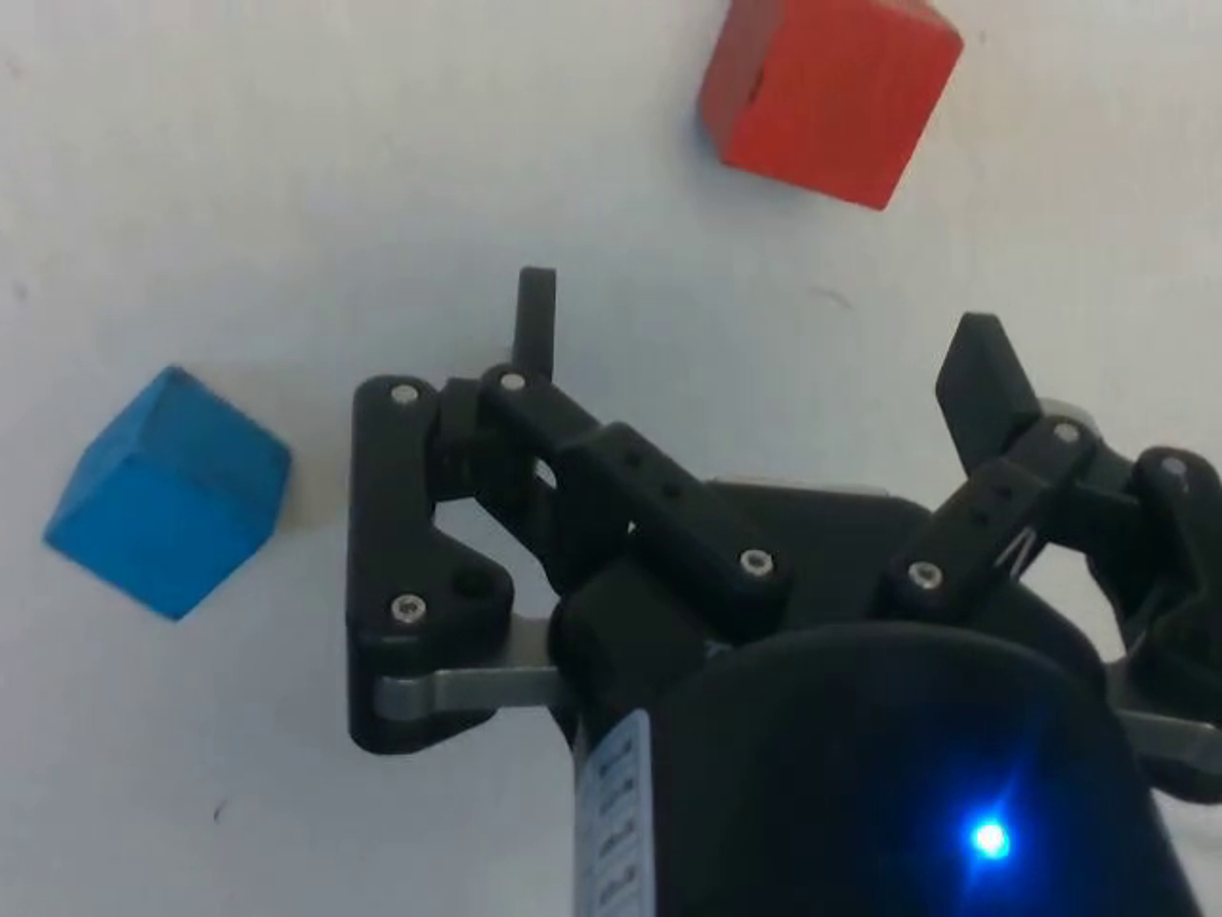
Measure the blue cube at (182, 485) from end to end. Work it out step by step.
Actual span: about 6.7 cm
Edges: (112, 583), (236, 411)
Span in the image = sqrt((236 - 112)^2 + (583 - 411)^2) = 212 px
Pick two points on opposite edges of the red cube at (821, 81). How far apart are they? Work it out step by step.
Actual span: about 6.3 cm
Edges: (717, 50), (929, 114)
Span in the image = sqrt((929 - 717)^2 + (114 - 50)^2) = 221 px
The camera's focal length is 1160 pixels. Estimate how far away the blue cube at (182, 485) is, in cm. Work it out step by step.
Distance from the camera = focal length * actual span / span in the image = 1160 * 6.7 / 212 = 36.7 cm
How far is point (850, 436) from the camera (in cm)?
42.3
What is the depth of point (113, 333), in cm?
37.5
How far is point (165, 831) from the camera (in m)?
0.512
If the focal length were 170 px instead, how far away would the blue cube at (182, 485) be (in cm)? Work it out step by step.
Distance from the camera = focal length * actual span / span in the image = 170 * 6.7 / 212 = 5.4 cm
